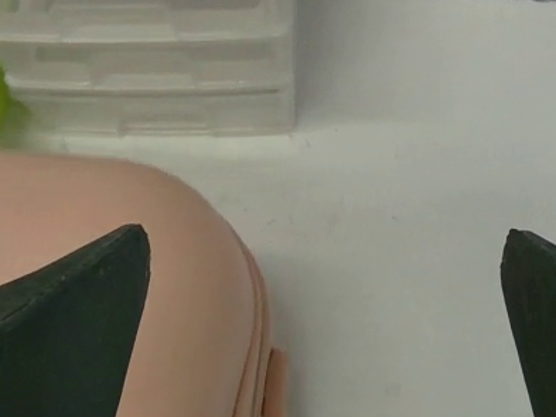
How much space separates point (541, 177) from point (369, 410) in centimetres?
25.0

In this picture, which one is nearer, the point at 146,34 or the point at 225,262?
the point at 225,262

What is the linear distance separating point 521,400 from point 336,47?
0.354 m

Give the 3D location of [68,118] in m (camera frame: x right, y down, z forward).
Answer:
(-0.185, -0.082, 0.563)

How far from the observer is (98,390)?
12.2 cm

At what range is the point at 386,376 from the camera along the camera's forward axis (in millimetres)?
481

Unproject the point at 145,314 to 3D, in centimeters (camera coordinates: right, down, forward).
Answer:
(-5.8, 4.6, 28.1)

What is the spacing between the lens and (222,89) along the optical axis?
0.503m

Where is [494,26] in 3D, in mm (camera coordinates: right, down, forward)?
(217, -182, 586)

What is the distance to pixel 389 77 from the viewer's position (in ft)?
1.882

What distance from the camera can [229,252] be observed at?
0.325 metres

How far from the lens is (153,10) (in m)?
0.413

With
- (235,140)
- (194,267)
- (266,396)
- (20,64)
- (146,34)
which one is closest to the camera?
(194,267)

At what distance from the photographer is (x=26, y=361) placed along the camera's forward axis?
94 mm

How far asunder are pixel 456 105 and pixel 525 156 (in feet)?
0.259

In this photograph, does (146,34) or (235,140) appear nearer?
(146,34)

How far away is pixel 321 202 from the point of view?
0.534 metres

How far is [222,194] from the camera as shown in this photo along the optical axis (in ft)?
1.784

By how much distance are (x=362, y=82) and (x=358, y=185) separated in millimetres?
106

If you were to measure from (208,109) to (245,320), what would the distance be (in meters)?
0.253

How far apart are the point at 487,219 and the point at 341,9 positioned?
25.6 centimetres

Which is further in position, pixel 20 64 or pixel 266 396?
pixel 20 64

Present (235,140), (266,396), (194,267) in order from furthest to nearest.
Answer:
(235,140) > (266,396) > (194,267)
